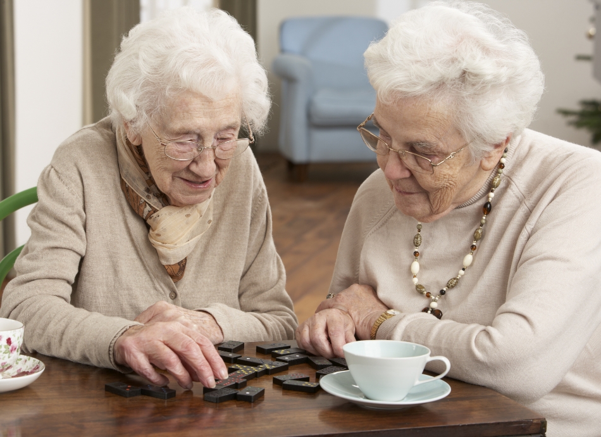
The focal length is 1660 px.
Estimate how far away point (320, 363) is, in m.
2.360
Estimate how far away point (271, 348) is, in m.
2.422
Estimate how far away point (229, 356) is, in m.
2.373
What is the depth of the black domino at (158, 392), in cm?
222.9
